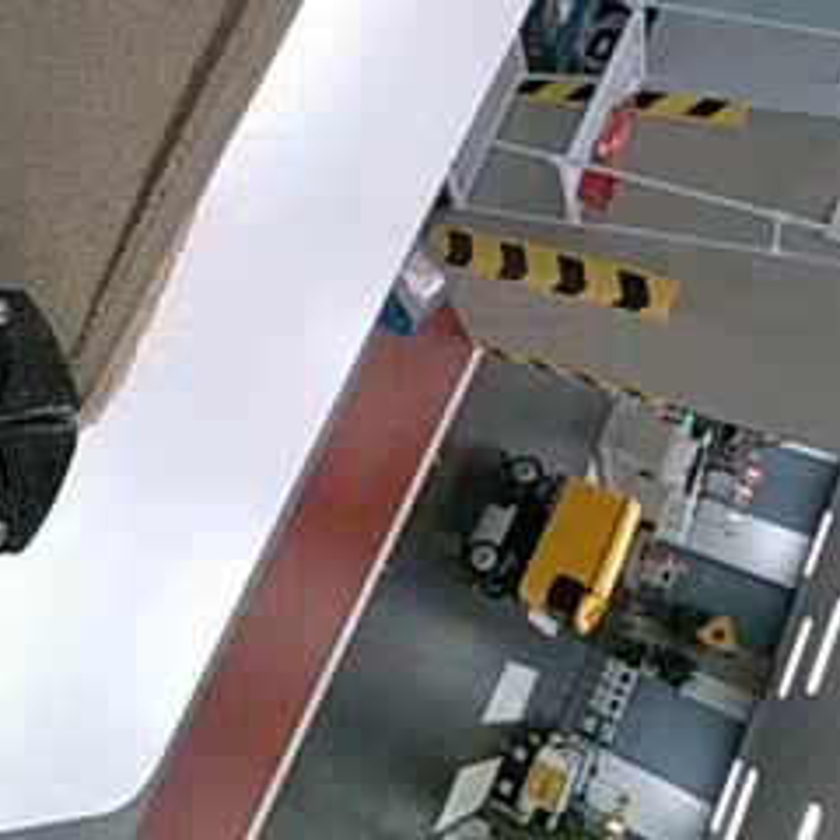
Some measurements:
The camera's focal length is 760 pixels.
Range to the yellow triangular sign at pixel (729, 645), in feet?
roughly 11.7 ft

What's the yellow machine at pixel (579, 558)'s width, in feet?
roughly 1.4 ft

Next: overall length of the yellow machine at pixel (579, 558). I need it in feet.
roughly 2.3 ft

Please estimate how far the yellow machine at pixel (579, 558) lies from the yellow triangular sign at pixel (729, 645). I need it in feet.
roughly 2.6 ft

